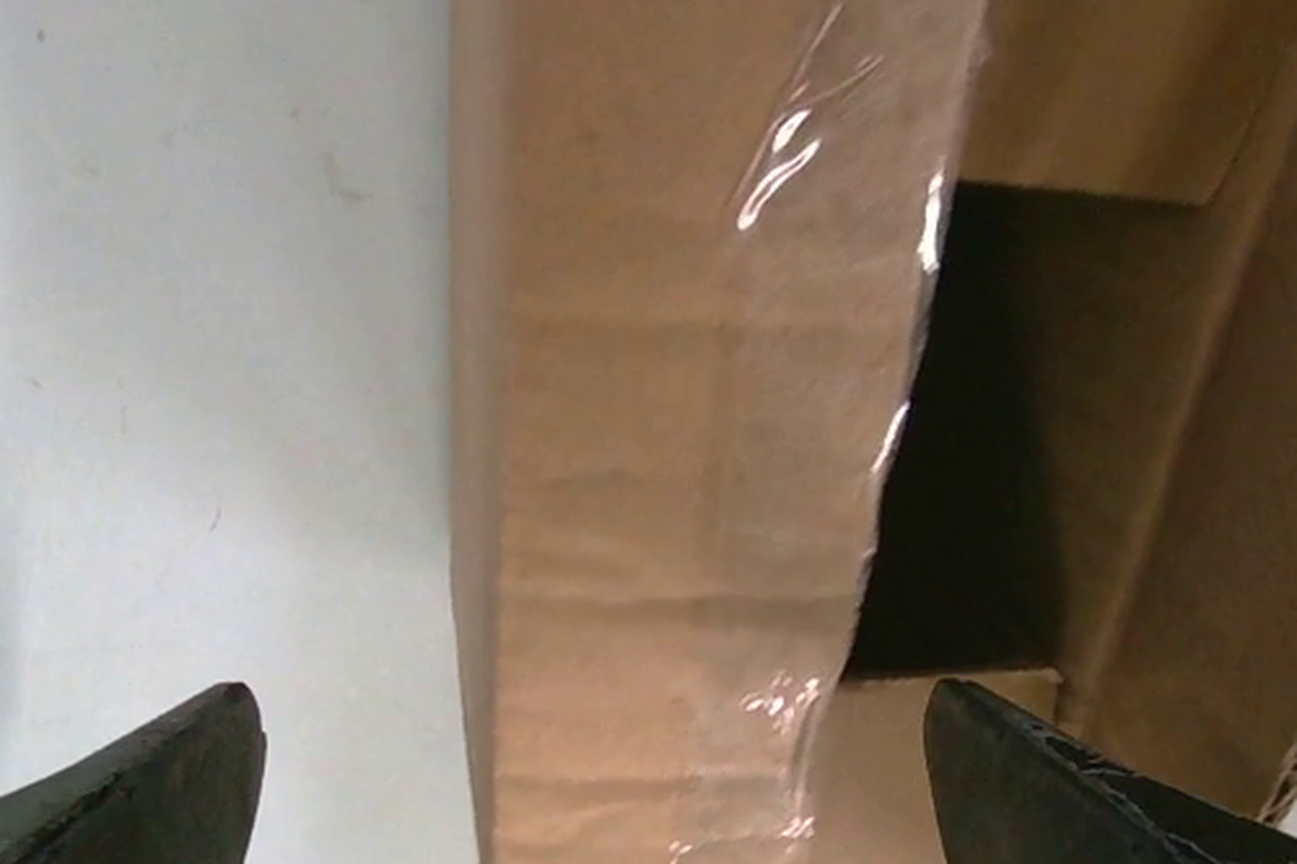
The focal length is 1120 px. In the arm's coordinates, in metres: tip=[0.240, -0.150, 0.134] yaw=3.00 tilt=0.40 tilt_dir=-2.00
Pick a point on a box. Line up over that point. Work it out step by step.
Box: pixel (1256, 258)
Going straight down, the gripper lands at: (590, 688)
Offset right in the image ≈ 0.087 m
Offset up in the image ≈ 0.054 m
Image right, in the arm's axes = (cos(yaw), sin(yaw)) = (cos(3.00), sin(3.00)) = (-0.990, 0.141)
Image up, in the arm's axes = (-sin(yaw), cos(yaw)) = (-0.141, -0.990)
Move = offset right × image right + offset up × image up = 0.087 × (-0.990, 0.141) + 0.054 × (-0.141, -0.990) = (-0.094, -0.041) m
Target = tip + move = (0.240, -0.150) + (-0.094, -0.041) = (0.146, -0.191) m
Distance to move = √((-0.094)² + (-0.041)²) = 0.103 m
Lined up to begin with (within 0.02 m)? 0.103 ≥ 0.02, so no
